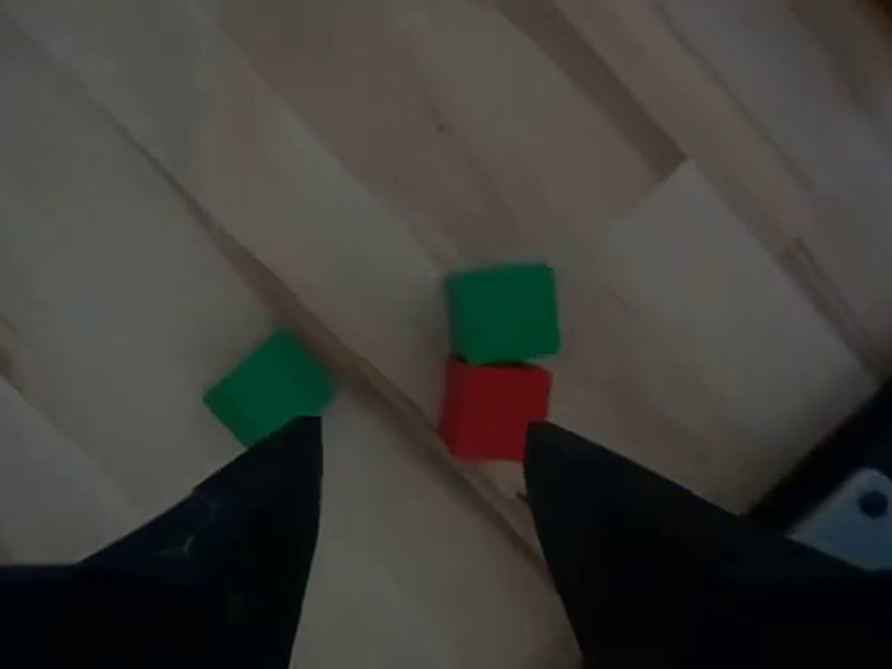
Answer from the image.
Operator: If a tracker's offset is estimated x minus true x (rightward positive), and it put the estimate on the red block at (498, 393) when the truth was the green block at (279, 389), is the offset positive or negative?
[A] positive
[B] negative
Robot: [A] positive
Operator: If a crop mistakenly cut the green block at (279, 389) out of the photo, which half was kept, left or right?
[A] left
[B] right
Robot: [B] right
